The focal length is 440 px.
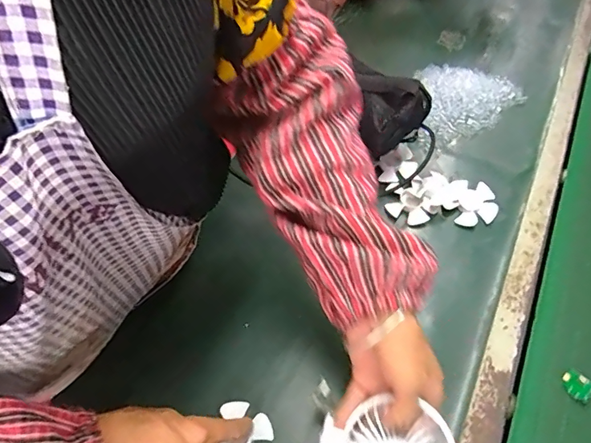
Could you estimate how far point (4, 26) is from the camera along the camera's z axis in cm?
17.9

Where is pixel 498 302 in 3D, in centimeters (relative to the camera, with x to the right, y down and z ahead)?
(24.1, 9.6, 49.3)

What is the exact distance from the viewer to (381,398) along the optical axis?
0.35 metres

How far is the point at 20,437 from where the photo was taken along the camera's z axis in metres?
0.31

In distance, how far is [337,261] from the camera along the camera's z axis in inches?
13.42

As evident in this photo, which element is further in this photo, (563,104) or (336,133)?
(563,104)

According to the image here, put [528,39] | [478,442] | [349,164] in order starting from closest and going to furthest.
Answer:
[349,164]
[478,442]
[528,39]

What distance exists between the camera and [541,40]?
744 millimetres

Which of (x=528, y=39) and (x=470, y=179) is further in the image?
(x=528, y=39)

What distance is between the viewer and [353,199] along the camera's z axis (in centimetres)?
35.3

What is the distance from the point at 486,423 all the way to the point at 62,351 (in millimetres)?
392

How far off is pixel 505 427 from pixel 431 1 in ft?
2.52

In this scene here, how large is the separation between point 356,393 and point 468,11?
77.9 centimetres

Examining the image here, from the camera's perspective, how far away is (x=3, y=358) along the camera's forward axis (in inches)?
12.58

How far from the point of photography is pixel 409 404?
1.080 feet

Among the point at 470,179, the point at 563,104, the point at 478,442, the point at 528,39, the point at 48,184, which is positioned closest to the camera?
the point at 48,184

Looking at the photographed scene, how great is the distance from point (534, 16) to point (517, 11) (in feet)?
0.12

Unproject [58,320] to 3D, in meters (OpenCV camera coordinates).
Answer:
(-0.159, 0.068, 0.323)

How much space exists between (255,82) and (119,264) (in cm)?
17.5

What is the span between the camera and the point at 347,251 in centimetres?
33.4

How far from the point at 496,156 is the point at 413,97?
190mm

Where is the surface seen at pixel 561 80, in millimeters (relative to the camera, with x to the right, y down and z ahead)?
(428, -225, 667)

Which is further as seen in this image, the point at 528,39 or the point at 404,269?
the point at 528,39
